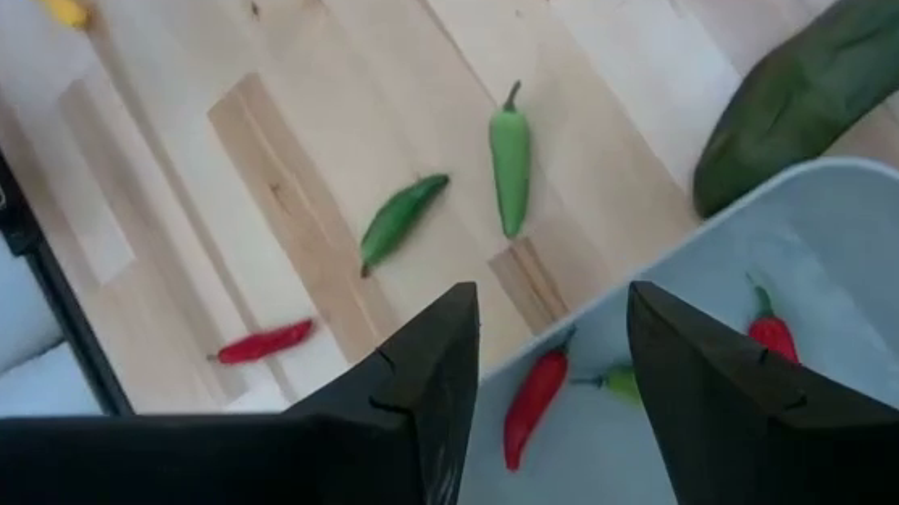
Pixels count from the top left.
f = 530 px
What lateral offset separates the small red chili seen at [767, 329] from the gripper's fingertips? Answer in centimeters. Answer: right: 8.9 centimeters
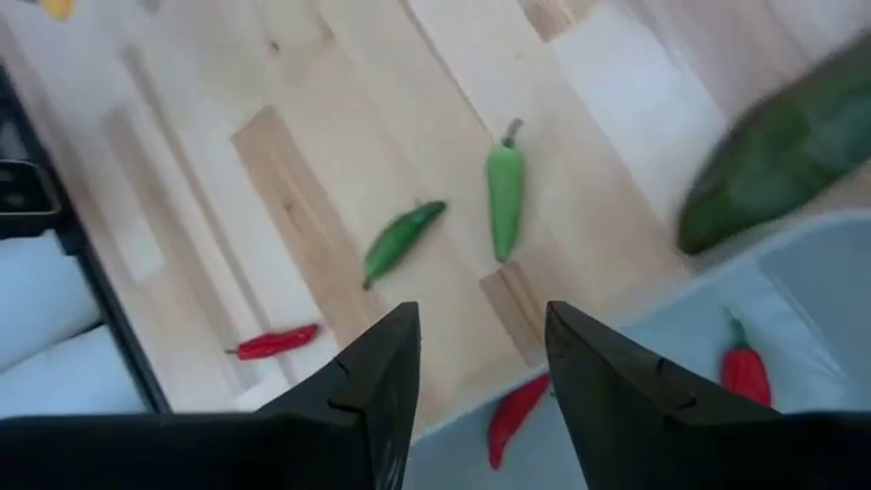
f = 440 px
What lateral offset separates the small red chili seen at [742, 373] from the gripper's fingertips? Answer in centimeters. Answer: right: 11.2 centimeters
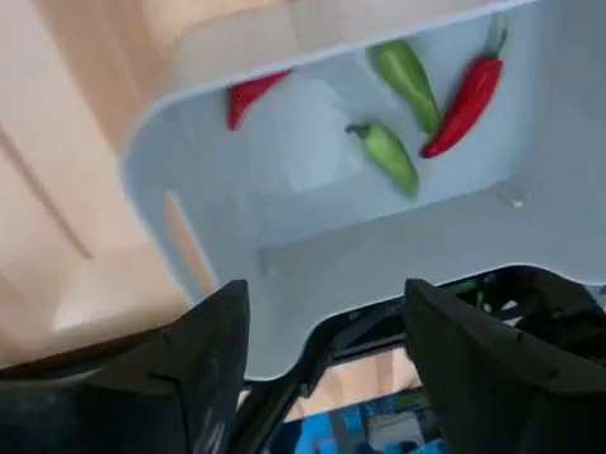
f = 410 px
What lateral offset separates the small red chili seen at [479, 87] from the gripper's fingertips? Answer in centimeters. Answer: right: 7.6 centimeters
